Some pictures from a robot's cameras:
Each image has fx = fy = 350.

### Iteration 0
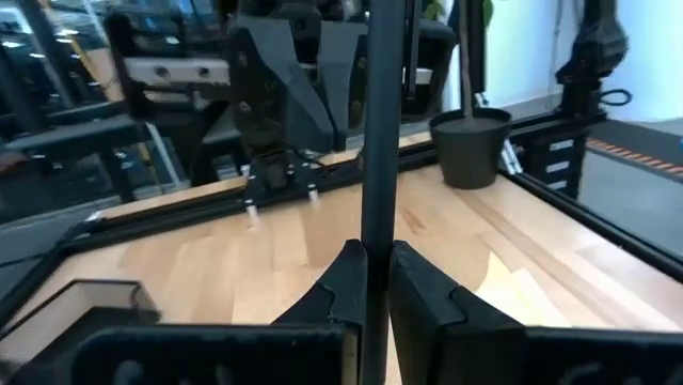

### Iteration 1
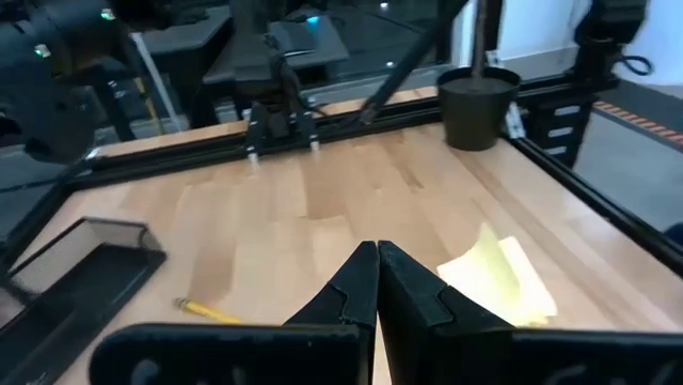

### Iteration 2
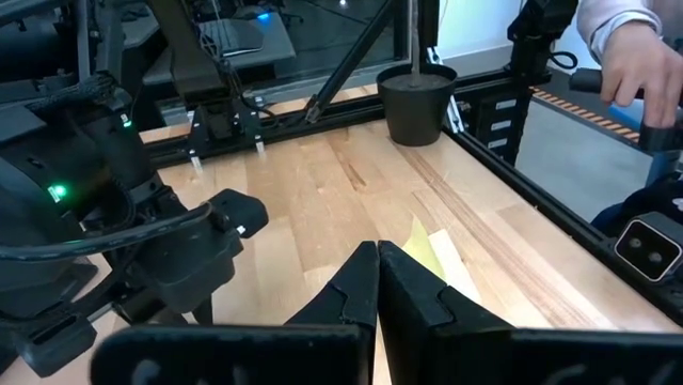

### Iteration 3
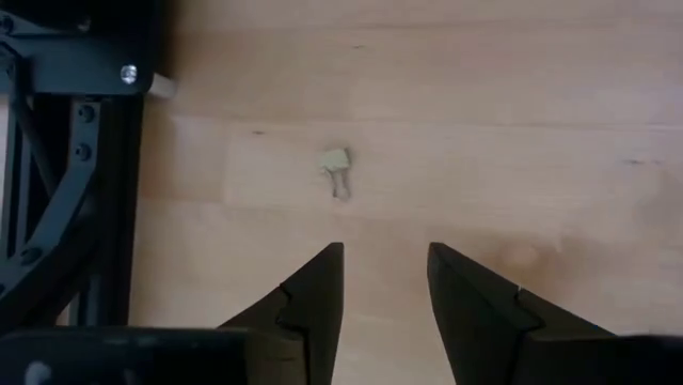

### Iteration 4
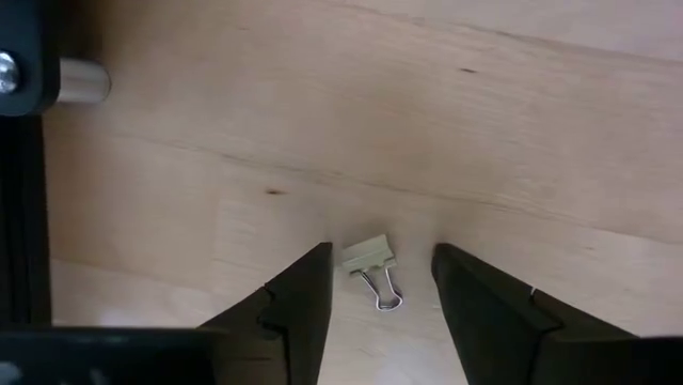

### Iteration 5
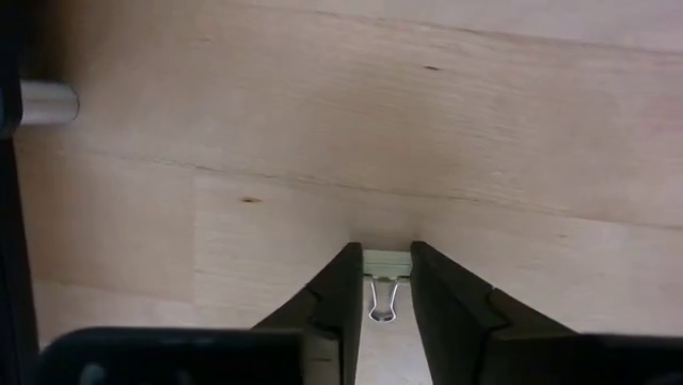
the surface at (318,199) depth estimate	103 millimeters
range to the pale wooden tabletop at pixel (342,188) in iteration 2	475 millimeters
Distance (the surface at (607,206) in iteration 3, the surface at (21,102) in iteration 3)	299 millimeters
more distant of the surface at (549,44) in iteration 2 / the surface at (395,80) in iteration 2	the surface at (549,44) in iteration 2
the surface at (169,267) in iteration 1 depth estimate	400 millimeters
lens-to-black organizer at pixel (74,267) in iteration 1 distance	406 millimeters
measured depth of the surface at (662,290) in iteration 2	293 millimeters
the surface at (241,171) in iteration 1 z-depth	561 millimeters
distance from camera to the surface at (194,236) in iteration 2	230 millimeters
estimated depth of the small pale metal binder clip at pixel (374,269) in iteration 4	109 millimeters
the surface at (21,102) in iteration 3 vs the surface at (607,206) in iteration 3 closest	the surface at (607,206) in iteration 3
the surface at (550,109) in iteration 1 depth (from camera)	638 millimeters
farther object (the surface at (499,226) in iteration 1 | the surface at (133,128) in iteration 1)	the surface at (133,128) in iteration 1
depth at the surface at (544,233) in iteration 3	155 millimeters
